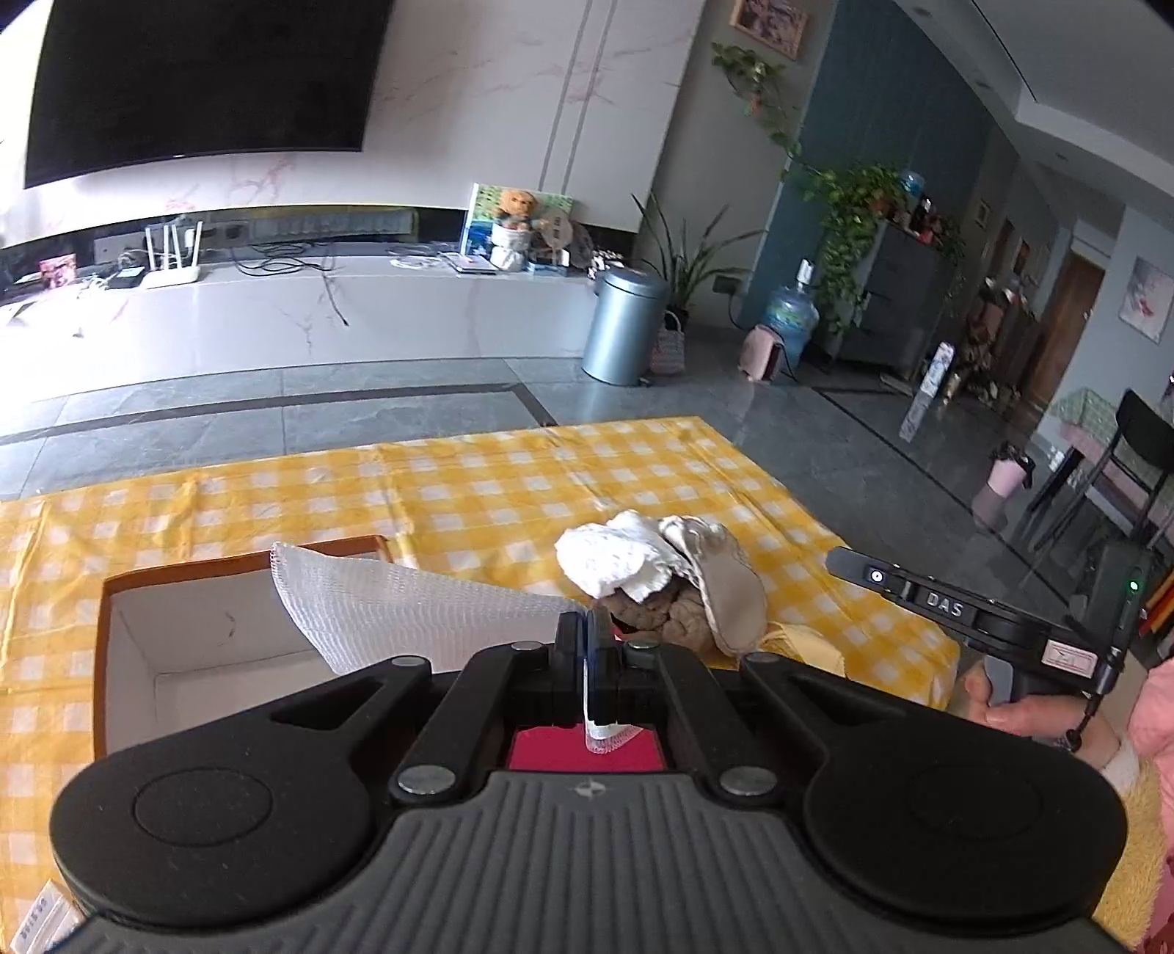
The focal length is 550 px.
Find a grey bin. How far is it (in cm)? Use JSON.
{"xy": [624, 323], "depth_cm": 179.3}
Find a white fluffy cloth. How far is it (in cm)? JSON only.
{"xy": [613, 562], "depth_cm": 44.8}
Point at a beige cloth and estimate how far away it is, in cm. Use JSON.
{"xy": [723, 588], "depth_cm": 47.1}
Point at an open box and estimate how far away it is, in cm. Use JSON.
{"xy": [184, 661], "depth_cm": 30.9}
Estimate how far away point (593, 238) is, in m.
2.00
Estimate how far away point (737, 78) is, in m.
1.78
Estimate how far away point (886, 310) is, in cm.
270.0
